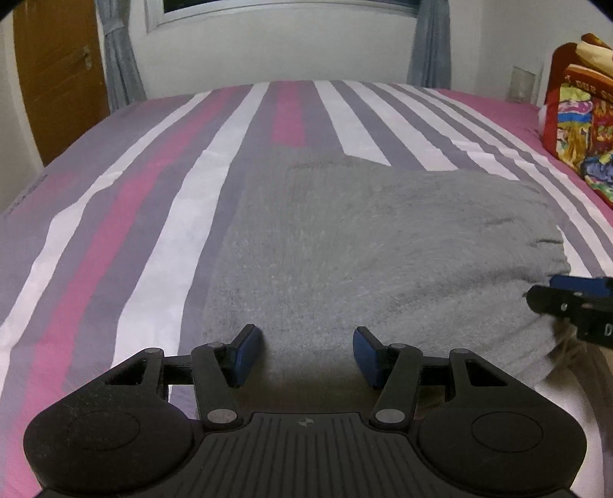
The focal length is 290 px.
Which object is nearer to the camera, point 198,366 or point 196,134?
point 198,366

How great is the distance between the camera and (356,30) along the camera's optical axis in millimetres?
1255

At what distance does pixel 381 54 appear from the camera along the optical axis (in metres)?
1.368

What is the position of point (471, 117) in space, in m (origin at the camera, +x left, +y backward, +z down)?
(-0.429, -0.599, -0.404)

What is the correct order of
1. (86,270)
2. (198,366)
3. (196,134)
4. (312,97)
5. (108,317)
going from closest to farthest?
(198,366)
(108,317)
(86,270)
(196,134)
(312,97)

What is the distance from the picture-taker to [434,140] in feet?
1.418

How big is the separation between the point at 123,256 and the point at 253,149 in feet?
0.797

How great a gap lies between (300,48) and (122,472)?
1850 millimetres

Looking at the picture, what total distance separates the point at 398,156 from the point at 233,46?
155.0 cm

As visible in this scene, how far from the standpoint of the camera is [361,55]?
53.98 inches

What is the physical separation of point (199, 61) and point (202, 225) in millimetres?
1653

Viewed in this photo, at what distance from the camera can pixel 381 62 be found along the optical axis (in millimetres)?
1406

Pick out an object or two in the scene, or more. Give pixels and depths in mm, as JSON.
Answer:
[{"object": "bed sheet", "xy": [114, 238], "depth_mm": 257}]

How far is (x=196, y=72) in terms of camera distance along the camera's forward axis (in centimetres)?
131.0

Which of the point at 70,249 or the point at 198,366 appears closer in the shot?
the point at 198,366

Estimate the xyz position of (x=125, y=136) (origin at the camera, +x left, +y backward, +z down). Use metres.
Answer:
(0.458, -0.535, -0.323)

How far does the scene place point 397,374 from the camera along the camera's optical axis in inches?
3.13

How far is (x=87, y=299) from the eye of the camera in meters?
0.199
